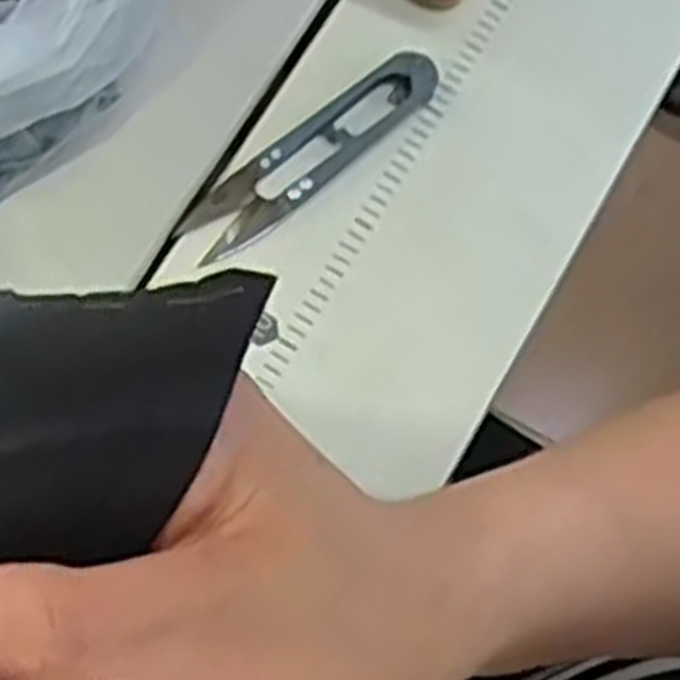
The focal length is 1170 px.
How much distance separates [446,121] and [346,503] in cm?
21.1

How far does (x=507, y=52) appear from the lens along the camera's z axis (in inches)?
16.70

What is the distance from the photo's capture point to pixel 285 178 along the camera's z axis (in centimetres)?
39.0

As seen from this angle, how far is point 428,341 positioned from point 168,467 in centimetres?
18.0

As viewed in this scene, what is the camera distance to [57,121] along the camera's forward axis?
35.5cm

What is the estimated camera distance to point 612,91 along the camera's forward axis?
422mm

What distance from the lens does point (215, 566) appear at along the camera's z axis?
208 millimetres

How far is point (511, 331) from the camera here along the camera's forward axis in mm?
381

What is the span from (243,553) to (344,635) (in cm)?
2.9

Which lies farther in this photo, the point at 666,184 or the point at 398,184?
the point at 666,184

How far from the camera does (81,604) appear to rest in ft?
0.633

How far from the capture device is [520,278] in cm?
39.0

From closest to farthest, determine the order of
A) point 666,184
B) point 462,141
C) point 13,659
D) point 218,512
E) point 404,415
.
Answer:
point 13,659 < point 218,512 < point 404,415 < point 462,141 < point 666,184

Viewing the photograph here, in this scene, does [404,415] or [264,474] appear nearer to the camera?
[264,474]

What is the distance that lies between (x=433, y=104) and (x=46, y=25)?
0.142 metres

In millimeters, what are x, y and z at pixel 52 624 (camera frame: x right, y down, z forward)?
(-48, 47, 189)

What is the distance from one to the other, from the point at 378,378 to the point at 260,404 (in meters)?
0.154

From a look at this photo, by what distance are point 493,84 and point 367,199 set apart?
64mm

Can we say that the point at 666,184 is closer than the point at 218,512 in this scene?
No

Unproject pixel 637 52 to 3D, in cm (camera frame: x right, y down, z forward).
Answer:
(10.1, -9.9, 42.8)

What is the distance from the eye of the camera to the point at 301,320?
37.7 cm

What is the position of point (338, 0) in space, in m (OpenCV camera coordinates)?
(-0.001, -0.117, 0.418)

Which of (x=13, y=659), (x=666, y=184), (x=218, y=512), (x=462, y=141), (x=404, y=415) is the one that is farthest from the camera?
(x=666, y=184)
